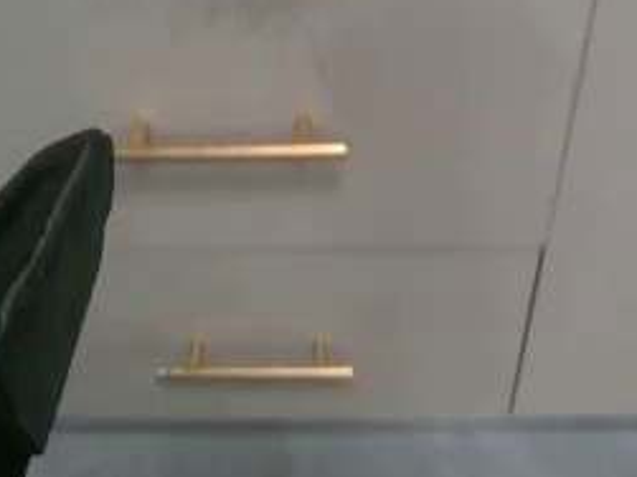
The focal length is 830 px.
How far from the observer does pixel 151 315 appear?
636 millimetres

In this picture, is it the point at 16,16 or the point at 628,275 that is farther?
the point at 628,275

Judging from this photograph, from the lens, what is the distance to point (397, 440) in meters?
0.827

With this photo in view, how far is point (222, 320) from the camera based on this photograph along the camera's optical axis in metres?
0.639

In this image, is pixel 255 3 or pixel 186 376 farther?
pixel 186 376

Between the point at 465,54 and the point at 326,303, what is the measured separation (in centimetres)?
23.8

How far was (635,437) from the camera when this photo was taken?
805mm

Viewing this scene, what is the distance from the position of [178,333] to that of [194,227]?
0.416ft

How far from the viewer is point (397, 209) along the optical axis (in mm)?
546

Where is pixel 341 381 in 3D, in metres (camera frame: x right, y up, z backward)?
(0.020, -0.118, -0.702)

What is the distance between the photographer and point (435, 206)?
54.4 cm

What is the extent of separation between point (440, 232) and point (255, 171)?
0.443 ft

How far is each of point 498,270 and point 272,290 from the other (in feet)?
0.537

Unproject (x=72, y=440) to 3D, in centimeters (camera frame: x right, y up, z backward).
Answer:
(-24.3, -19.9, -85.7)

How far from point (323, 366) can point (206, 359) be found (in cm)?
9.5

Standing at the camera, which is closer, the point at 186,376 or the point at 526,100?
the point at 526,100

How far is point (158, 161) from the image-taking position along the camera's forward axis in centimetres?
49.8

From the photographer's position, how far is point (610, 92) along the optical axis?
1.554 ft

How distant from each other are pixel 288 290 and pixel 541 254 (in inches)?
7.24

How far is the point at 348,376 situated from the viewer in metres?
0.660

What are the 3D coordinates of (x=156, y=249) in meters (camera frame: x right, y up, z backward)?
(-0.110, -0.007, -0.577)
